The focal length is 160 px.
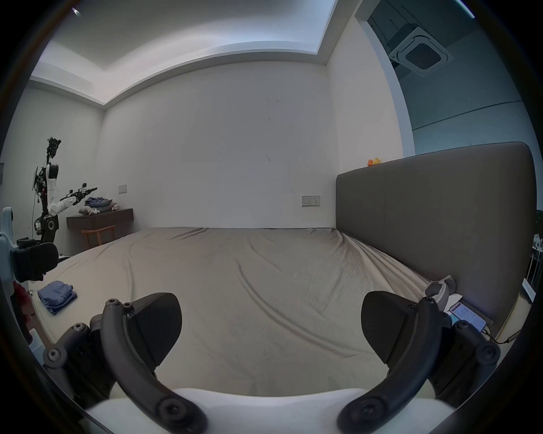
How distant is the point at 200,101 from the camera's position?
1.27 metres

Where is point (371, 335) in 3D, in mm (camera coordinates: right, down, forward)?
(55, 65, 61)

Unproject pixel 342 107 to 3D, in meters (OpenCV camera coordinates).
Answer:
(0.639, -0.997, 1.140)

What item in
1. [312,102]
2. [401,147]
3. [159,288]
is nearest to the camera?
[159,288]

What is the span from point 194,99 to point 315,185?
5.065 ft

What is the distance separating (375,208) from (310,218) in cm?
71.5

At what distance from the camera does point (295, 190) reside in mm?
1424

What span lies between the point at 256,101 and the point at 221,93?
1.260ft

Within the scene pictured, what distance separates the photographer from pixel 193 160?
136.4 cm

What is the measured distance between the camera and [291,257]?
2.605ft

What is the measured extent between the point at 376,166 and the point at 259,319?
0.93 metres

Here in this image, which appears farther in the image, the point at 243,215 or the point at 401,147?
the point at 243,215

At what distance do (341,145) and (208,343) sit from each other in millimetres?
1596

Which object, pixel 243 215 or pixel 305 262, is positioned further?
pixel 243 215

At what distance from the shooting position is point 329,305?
1.340 feet

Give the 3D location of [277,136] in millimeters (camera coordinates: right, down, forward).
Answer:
(56, -744, 1350)

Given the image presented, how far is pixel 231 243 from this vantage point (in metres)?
1.03

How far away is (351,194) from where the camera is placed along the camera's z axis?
1090 mm

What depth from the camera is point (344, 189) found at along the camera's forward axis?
3.939 ft

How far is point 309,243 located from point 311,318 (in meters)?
0.67

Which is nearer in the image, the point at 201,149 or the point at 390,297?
the point at 390,297

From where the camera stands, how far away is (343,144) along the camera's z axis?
1242mm

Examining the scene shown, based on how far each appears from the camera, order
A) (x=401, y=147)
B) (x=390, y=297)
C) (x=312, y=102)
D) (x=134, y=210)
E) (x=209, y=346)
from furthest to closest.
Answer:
(x=134, y=210), (x=312, y=102), (x=401, y=147), (x=209, y=346), (x=390, y=297)
